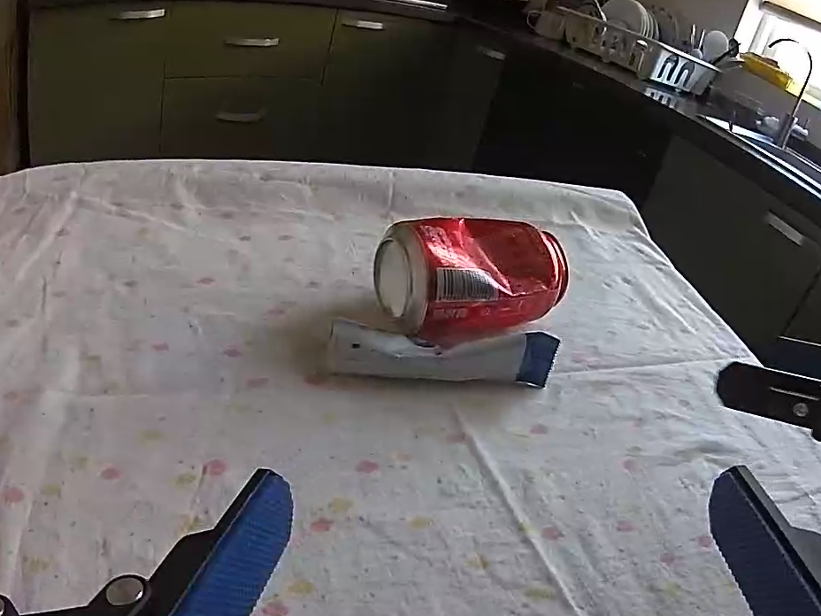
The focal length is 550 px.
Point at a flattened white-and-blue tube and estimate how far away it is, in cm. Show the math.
Position in the image: (441, 356)
Opposite edges: (326, 347), (553, 361)
Apparent size = sqrt((553 - 326)^2 + (361 - 347)^2) = 227 px
Actual size: about 12.6 cm
Depth = focal length * actual size / apparent size = 550 * 12.6 / 227 = 30.5 cm
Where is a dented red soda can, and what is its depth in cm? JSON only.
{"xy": [472, 277], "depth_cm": 30.0}
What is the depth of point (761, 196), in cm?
87.1
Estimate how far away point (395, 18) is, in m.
1.377
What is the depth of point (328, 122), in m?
1.479
